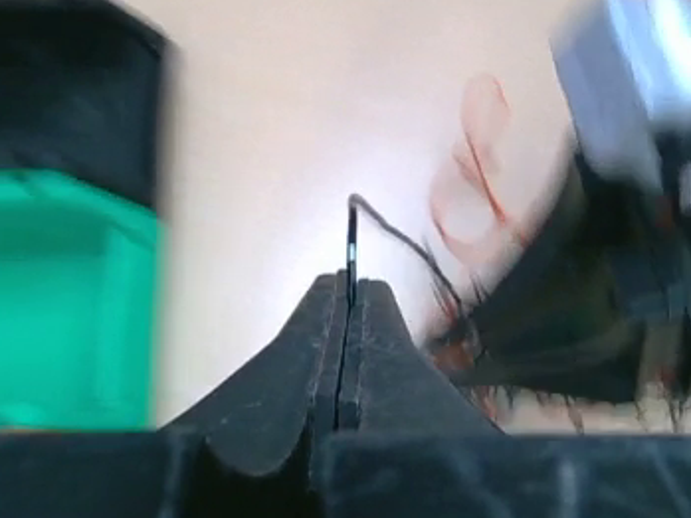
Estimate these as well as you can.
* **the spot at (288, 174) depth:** 19.5 in
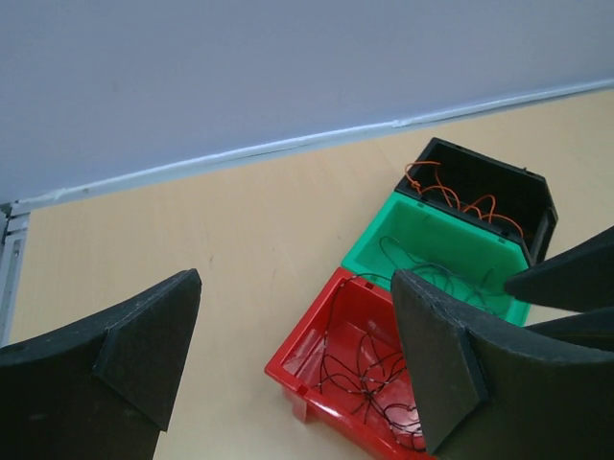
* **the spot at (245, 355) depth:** 15.0 in
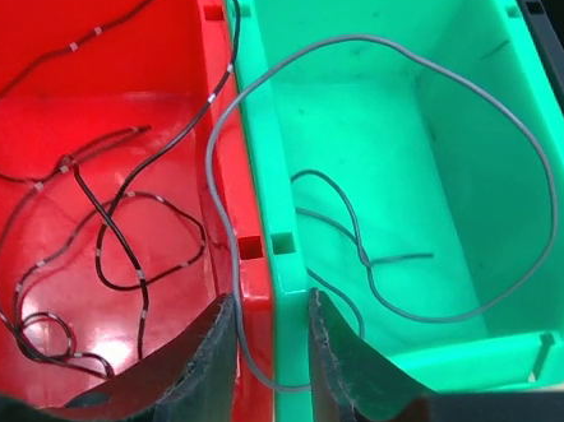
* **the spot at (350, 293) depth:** 8.9 in
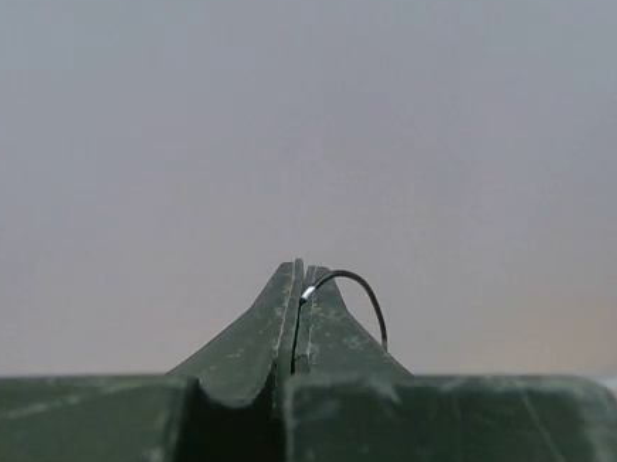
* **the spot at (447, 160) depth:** 25.4 in
